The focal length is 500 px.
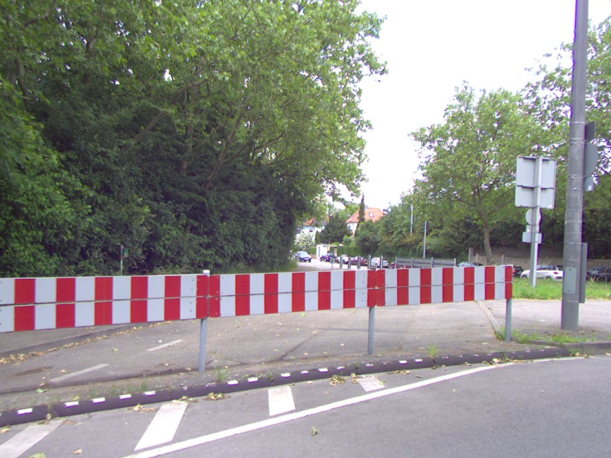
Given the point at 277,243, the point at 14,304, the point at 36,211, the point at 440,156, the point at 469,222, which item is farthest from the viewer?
the point at 469,222

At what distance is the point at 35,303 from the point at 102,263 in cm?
840

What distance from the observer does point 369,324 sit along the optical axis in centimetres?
1041

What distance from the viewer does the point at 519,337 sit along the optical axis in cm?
831

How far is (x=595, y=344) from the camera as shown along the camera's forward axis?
315 inches

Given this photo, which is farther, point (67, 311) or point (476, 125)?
point (476, 125)

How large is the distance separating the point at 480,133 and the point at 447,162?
14.9 ft

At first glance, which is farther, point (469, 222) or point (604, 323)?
point (469, 222)

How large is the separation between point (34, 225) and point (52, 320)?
602cm

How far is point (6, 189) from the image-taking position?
8907 mm

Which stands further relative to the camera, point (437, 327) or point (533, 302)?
point (533, 302)

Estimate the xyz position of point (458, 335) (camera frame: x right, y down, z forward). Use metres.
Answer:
(2.51, 1.72, 8.78)

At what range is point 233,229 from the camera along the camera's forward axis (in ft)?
67.7

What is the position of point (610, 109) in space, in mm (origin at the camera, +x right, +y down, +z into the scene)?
(13416, -5105, 24899)

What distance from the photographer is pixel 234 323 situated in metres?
10.1

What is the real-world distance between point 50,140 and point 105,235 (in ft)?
8.90

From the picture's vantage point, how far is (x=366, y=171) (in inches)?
1171

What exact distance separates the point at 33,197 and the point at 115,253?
4642 millimetres

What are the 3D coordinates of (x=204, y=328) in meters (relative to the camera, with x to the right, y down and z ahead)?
(-1.94, 1.85, 9.43)

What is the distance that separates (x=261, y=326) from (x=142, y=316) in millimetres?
4662

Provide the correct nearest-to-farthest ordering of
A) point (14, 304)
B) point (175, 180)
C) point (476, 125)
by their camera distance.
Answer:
point (14, 304) → point (175, 180) → point (476, 125)

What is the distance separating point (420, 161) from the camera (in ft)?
126

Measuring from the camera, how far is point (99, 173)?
1299 cm
